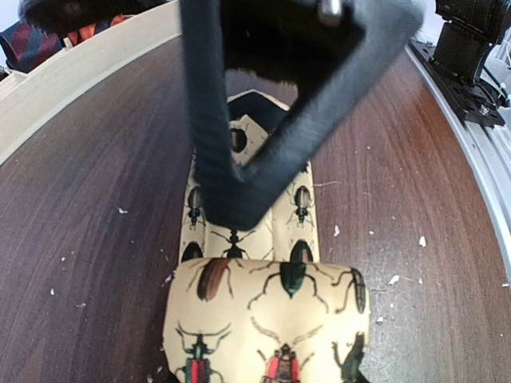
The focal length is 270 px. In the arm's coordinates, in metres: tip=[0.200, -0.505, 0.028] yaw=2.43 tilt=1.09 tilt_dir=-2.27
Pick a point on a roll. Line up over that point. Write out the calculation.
Roll: at (267, 319)
Going straight down, the gripper lands at: (265, 338)
Gap right in the image ≈ 0.002 m
Gap up in the image ≈ -0.001 m
Image right, in the arm's axes = (cos(yaw), sin(yaw)) = (cos(2.43), sin(2.43)) = (-0.757, 0.653)
Image up, in the arm's axes = (-sin(yaw), cos(yaw)) = (-0.653, -0.757)
Move = gap right × image right + gap up × image up = 0.002 × (-0.757, 0.653) + (-0.001) × (-0.653, -0.757) = (-0.001, 0.002) m
Goal = tip + move = (0.200, -0.505) + (-0.001, 0.002) = (0.199, -0.503) m
Length of the move = √((-0.001)² + 0.002²) = 0.002 m
Lined up to begin with (within 0.02 m)? 0.002 < 0.02, so yes
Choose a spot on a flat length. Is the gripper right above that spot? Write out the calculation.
Flat length: at (243, 239)
Going straight down, the gripper lands at: (265, 338)
Gap right in the image ≈ -0.011 m
Gap up in the image ≈ 0.048 m
Image right, in the arm's axes = (cos(yaw), sin(yaw)) = (cos(2.43), sin(2.43)) = (-0.757, 0.653)
Image up, in the arm's axes = (-sin(yaw), cos(yaw)) = (-0.653, -0.757)
Move = gap right × image right + gap up × image up = -0.011 × (-0.757, 0.653) + 0.048 × (-0.653, -0.757) = (-0.023, -0.044) m
Goal = tip + move = (0.200, -0.505) + (-0.023, -0.044) = (0.177, -0.549) m
Length of the move = √((-0.023)² + (-0.044)²) = 0.050 m
Lined up (within 0.02 m)? 0.050 ≥ 0.02, so no
